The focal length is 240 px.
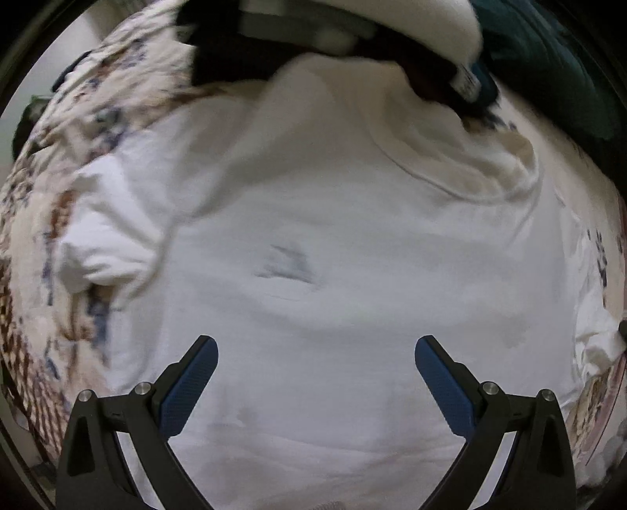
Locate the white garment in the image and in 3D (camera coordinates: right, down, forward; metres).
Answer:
(314, 220), at (-0.001, -0.031, 0.167)

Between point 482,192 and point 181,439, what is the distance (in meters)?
0.333

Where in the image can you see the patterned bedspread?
[51, 204]

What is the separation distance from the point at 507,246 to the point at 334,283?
0.528 ft

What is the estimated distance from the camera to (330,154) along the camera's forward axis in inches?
7.01

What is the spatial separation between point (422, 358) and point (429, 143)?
0.601ft

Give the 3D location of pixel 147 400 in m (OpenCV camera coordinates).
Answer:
(-0.059, 0.047, 0.060)

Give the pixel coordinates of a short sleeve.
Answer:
(106, 235)

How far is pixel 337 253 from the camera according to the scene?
0.164 metres

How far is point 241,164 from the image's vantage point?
17.3cm

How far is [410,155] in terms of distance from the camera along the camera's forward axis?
180 millimetres

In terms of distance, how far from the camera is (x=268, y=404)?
14.3 cm

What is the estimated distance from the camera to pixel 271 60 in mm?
160

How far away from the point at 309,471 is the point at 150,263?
199 millimetres

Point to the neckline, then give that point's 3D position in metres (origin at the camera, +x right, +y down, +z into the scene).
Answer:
[463,173], at (0.133, -0.083, 0.177)

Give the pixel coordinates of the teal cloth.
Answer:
(549, 67)

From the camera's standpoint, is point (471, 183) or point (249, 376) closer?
point (249, 376)

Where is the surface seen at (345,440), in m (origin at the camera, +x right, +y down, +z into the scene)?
(0.022, 0.124, 0.138)

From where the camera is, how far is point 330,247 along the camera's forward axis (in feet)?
0.539

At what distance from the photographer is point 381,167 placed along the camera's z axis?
178 mm
